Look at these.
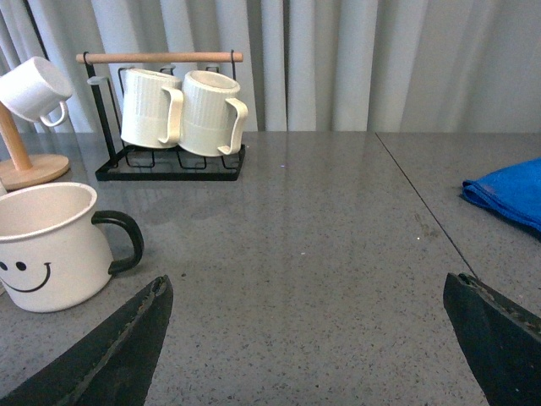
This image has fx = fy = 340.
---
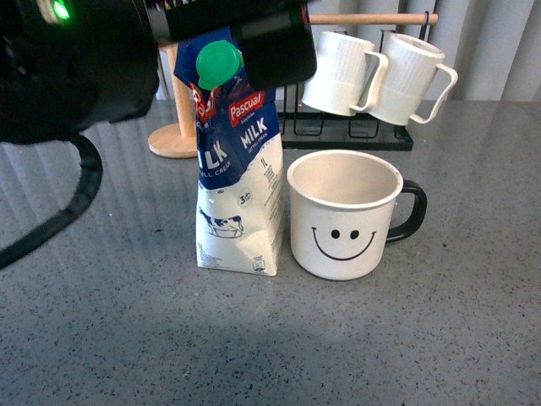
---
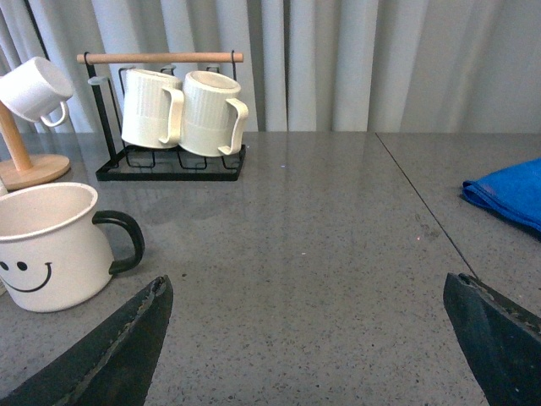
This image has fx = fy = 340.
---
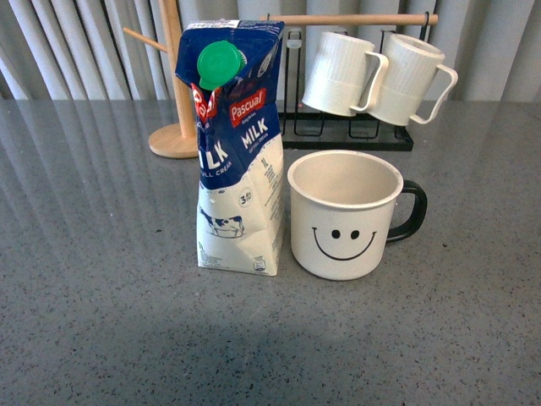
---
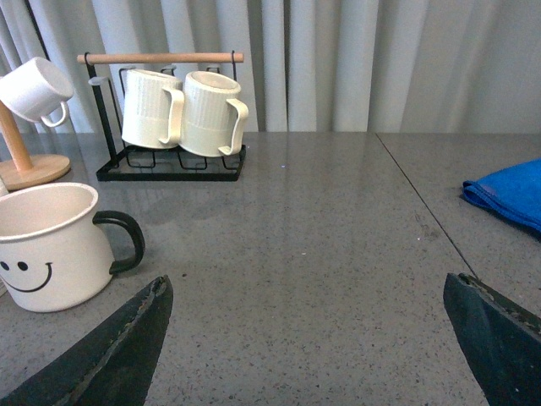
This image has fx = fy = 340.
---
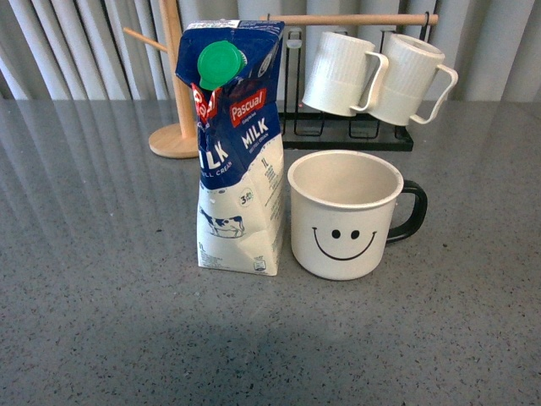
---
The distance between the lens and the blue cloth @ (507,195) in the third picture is 419 millimetres.
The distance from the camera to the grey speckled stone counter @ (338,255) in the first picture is 354 millimetres.
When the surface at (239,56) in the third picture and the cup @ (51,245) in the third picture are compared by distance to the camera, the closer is the cup @ (51,245) in the third picture.
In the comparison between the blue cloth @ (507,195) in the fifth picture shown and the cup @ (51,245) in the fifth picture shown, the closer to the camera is the cup.
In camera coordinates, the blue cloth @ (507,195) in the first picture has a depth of 419 millimetres.
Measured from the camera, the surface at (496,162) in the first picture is 564 millimetres away.
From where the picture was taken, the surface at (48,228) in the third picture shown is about 253 millimetres away.
